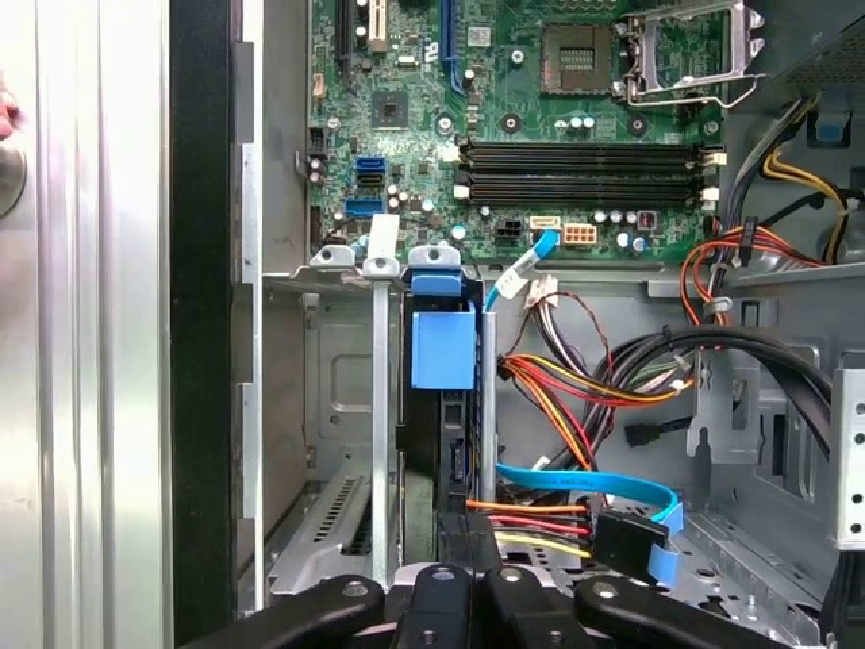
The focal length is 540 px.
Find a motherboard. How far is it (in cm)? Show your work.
Position in the image: (473, 118)
Endpoints: (310, 131), (721, 131)
Apparent size = 721 - 310 = 411 px
Actual size ~ 24.3 cm
Distance from the camera = focal length * actual size / apparent size = 540 * 24.3 / 411 = 31.9 cm
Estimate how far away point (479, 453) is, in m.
0.195
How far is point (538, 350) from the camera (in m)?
0.330
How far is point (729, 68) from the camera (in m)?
0.299
